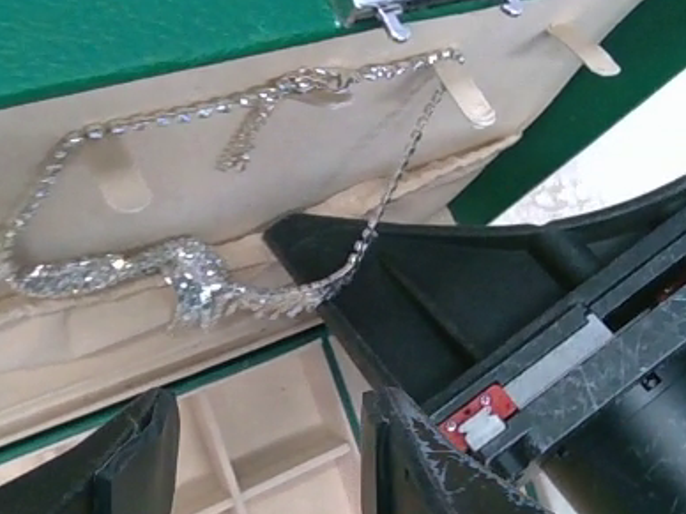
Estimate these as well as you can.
Operator: Estimate the distance between the camera and the surface at column 534, row 260. (Unit: cm) Roughly is fine. Write numbers in words.
Robot: Twenty-one centimetres.
Operator: How far is the surface at column 152, row 414 from me, looking through this camera, in cm? Roughly is fine. Write numbers in words.
Robot: Twelve centimetres.
Operator: Find the distance between the surface at column 405, row 481 and the camera. (Unit: cm) Roughly is fine. Write numbers in words.
Robot: Ten centimetres.
Operator: What's the depth of the surface at column 529, row 401 in this frame, in cm? Roughly is fine. Write numbers in words.
Robot: Seventeen centimetres.
Operator: Estimate the real-world distance between the surface at column 529, row 401 and the surface at column 405, row 481. (Unit: cm) Roughly is fine. Write numbers in words.
Robot: Eight centimetres.
Operator: At what distance from the camera does the surface at column 458, row 281 appear, in cm? Roughly is fine. Write numbers in words.
Robot: Twenty-one centimetres.
